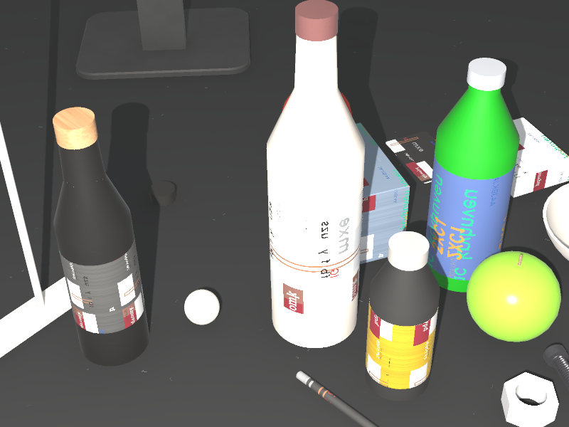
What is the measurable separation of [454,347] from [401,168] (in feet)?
0.864

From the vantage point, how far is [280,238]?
74.5cm

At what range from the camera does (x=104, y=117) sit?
1097 mm

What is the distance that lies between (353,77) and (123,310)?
516 millimetres

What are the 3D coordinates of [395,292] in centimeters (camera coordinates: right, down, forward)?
(8.3, 5.9, 69.5)

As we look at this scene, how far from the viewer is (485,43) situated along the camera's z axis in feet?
4.010

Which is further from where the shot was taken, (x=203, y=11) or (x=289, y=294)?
(x=203, y=11)

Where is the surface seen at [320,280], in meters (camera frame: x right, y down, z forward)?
(0.029, 0.055, 0.757)

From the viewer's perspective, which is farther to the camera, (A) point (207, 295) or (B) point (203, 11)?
(B) point (203, 11)

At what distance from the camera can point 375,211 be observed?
853 millimetres

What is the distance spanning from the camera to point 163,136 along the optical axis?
1.064 metres

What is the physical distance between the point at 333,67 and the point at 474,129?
156 millimetres

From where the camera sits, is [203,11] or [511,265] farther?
[203,11]

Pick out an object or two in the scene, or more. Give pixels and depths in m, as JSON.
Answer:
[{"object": "monitor", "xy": [164, 42], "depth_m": 1.194}]

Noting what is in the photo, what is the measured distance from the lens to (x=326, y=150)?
686 mm

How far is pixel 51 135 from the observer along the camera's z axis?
3.507ft

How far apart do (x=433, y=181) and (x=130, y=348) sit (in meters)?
0.298

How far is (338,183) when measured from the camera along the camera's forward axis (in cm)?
69.9
